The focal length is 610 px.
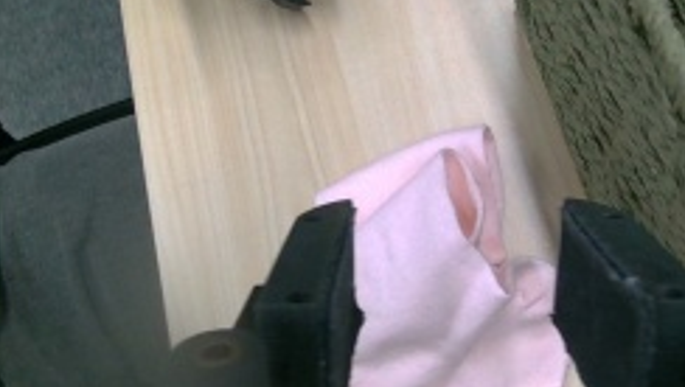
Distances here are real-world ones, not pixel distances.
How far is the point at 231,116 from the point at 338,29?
0.224 feet

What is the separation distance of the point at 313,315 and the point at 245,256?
21.5 cm

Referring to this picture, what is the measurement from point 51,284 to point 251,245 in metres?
0.170

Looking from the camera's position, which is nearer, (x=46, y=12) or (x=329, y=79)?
(x=329, y=79)

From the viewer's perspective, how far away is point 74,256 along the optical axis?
388 millimetres

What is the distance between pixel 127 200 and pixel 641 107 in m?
0.311

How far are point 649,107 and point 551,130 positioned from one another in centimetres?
10.4

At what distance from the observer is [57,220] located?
395 millimetres

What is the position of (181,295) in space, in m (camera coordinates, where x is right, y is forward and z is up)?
(-0.073, 0.285, -0.047)

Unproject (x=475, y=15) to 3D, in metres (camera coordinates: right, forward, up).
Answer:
(0.065, 0.291, 0.086)

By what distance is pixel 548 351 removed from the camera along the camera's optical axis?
23.4 centimetres

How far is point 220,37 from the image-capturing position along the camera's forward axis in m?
0.324

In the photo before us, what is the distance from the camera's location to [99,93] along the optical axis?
3.867 ft

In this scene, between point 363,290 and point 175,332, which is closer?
point 363,290

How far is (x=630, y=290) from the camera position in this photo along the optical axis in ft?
0.235

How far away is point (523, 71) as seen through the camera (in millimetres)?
276

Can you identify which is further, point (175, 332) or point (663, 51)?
point (175, 332)

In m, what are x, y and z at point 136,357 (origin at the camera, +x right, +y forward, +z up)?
(-0.123, 0.377, -0.099)

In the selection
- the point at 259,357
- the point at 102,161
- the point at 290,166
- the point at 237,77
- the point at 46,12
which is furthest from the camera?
the point at 46,12

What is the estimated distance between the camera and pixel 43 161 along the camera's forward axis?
0.425 meters

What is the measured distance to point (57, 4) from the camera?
126.8 cm

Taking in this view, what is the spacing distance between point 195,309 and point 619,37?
208 millimetres

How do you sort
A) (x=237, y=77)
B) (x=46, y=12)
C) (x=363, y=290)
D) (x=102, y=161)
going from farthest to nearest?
(x=46, y=12)
(x=102, y=161)
(x=237, y=77)
(x=363, y=290)
